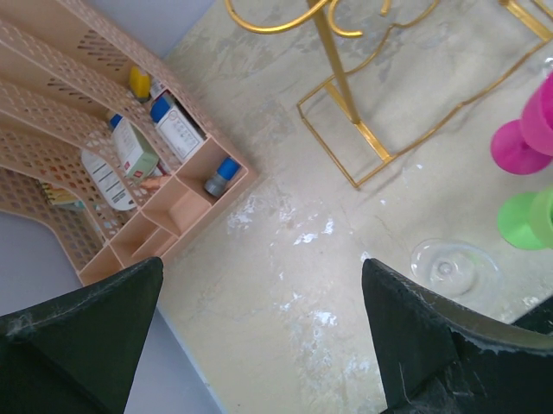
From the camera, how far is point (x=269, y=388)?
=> It's roughly 20.7 inches from the lens.
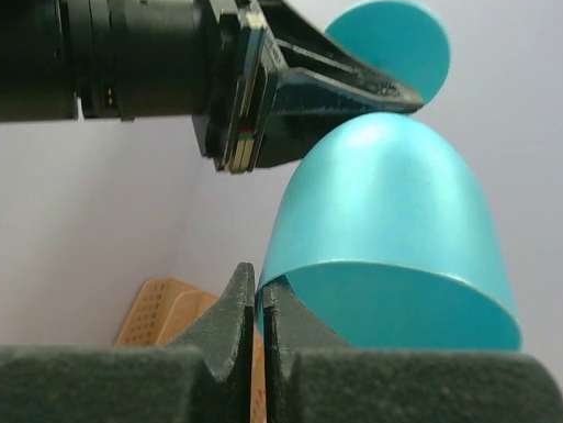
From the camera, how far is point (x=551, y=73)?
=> It's roughly 27.0 inches from the lens.
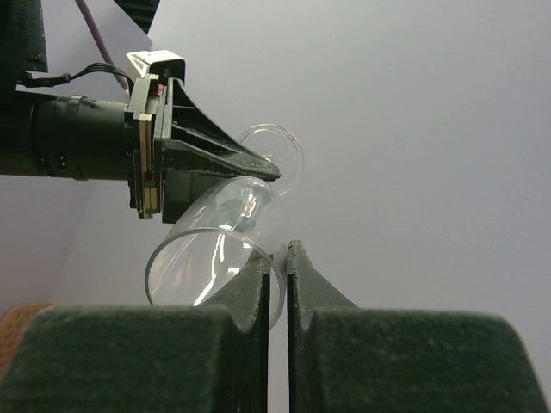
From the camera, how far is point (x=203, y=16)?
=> It's roughly 30.2 inches from the lens.
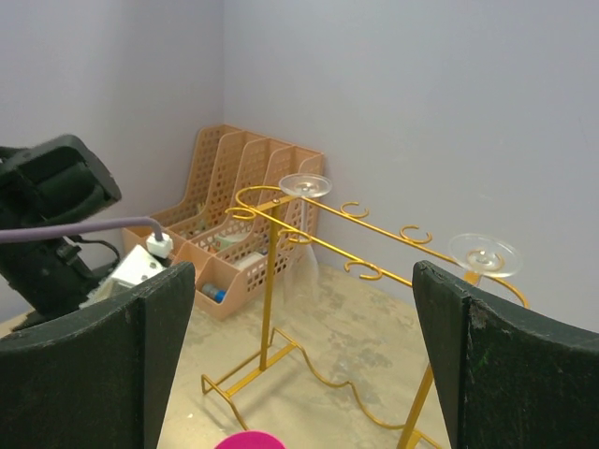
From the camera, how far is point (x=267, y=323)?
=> It's roughly 20.8 inches from the lens.
